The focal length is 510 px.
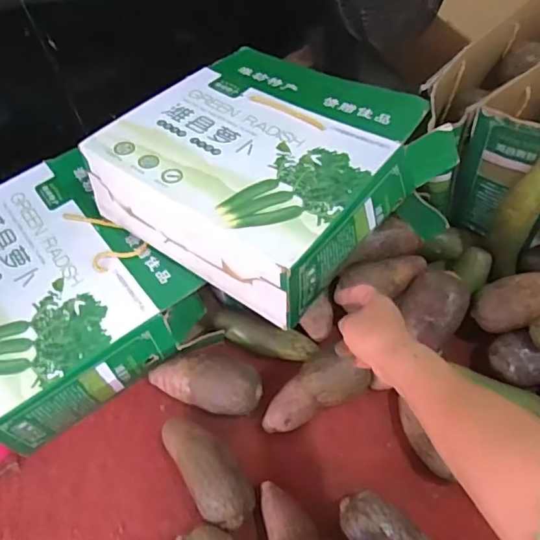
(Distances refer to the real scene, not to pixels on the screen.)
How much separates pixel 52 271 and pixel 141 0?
0.637 m

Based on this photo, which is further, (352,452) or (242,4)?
(242,4)

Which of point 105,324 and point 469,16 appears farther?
point 469,16

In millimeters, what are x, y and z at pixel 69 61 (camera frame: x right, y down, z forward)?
(-396, -411, 1018)

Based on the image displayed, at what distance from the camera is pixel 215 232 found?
62.5cm

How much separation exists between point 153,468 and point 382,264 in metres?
0.440

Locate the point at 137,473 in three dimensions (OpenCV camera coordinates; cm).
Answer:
(-18.7, 28.6, 72.4)

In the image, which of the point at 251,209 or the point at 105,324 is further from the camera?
the point at 105,324

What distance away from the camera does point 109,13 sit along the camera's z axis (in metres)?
1.037

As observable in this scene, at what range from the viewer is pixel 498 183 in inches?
29.49

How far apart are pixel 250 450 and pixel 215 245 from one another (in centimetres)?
30.4

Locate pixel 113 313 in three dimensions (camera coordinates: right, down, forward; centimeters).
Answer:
(-21.7, 6.1, 71.4)

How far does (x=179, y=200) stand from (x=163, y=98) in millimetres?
227

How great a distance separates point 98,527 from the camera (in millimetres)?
690

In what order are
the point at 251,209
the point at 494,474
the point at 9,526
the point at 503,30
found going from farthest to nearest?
the point at 503,30
the point at 9,526
the point at 251,209
the point at 494,474

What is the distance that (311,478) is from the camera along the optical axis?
0.703 m

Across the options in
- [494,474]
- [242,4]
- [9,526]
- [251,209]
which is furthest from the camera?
[242,4]

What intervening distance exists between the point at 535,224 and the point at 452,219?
13.4 centimetres

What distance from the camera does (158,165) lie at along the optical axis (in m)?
0.671

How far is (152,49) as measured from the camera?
1.101 m

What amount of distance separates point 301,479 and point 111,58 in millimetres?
891

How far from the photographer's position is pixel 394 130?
70.7 centimetres

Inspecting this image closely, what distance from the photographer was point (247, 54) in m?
0.854
